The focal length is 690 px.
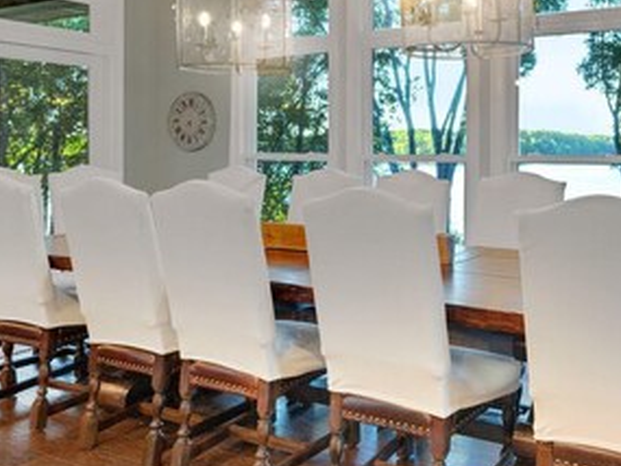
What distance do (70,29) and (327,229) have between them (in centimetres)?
419

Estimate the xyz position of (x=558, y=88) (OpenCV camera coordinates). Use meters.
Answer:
(1.55, -0.90, 4.07)

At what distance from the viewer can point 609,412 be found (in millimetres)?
1771

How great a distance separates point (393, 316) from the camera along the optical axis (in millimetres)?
2164

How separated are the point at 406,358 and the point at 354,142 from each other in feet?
9.98

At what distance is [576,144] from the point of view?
4033 millimetres

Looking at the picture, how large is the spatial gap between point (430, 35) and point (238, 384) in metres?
1.55

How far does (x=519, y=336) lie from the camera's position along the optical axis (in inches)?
89.9

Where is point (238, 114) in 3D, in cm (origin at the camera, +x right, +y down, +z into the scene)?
(-55, -97, 573)

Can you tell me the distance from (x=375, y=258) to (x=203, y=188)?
2.25ft

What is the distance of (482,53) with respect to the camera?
2835 millimetres

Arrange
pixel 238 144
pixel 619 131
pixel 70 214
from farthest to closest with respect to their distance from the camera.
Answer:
1. pixel 238 144
2. pixel 619 131
3. pixel 70 214

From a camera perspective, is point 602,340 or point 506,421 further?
point 506,421

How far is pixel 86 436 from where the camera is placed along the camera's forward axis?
3206mm

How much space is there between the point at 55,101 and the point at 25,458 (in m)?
3.23

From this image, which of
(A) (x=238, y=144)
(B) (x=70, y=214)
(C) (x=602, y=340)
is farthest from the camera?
(A) (x=238, y=144)

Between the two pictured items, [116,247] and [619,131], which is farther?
[619,131]

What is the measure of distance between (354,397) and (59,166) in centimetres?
410

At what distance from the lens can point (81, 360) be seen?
3.97m

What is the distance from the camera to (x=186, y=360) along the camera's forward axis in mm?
2823

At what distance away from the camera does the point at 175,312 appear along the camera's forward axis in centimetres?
276

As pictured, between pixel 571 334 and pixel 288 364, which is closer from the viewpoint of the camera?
pixel 571 334

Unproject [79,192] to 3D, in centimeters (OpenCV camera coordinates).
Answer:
(-85, -17, 288)
